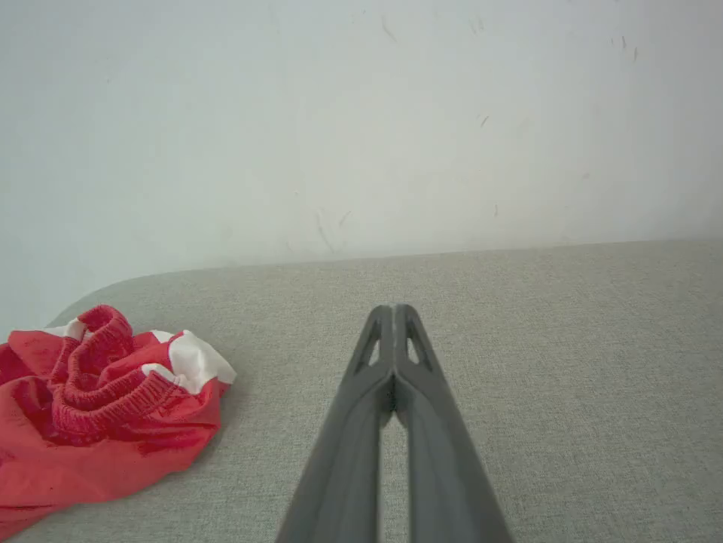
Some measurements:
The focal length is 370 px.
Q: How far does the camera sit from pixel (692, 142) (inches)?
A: 18.0
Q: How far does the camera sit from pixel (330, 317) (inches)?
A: 13.7
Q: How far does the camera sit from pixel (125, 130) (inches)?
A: 20.7
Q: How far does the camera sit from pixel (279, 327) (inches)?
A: 13.6
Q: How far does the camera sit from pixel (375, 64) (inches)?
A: 17.8
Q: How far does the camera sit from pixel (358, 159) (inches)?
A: 20.5
